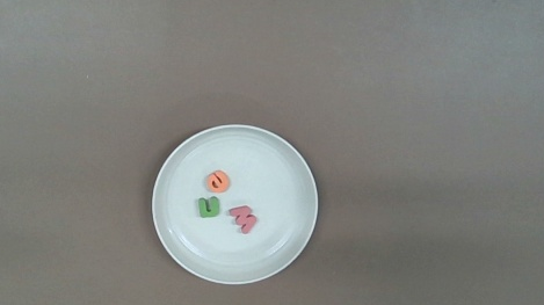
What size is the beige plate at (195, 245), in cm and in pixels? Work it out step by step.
Physical span: about 20.0 cm
Opposite edges: (152, 205), (318, 205)
Span in the image = 318 - 152 = 166 px
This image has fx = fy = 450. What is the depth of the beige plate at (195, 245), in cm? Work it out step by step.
Distance from the camera = focal length * physical span / span in the image = 450 * 20.0 / 166 = 54.2 cm
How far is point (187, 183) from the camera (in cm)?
55.1
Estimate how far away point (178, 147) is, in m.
0.519
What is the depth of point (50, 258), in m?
0.573
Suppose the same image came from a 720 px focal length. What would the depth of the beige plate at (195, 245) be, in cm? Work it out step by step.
Distance from the camera = focal length * physical span / span in the image = 720 * 20.0 / 166 = 86.7 cm
